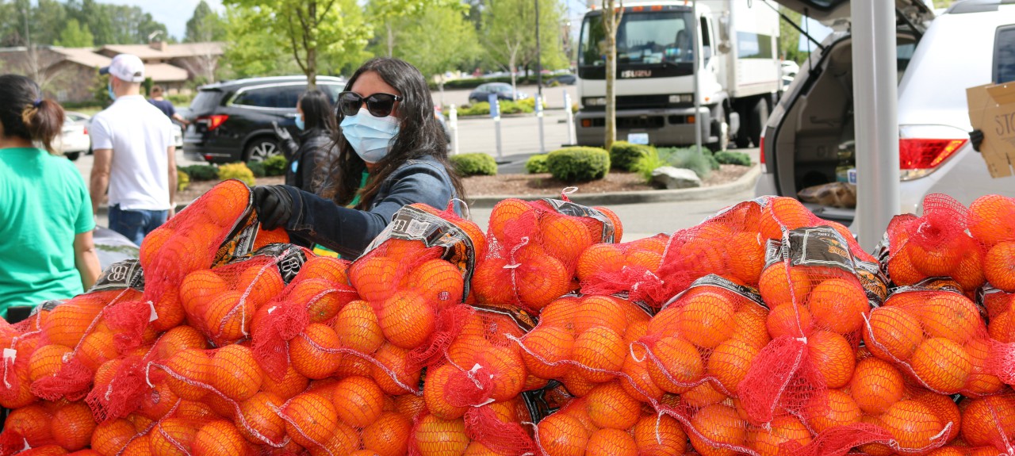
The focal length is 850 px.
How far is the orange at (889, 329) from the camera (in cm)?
171.9
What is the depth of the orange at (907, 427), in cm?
169.7
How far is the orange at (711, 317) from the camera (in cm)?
179.6
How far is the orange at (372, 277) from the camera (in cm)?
196.0
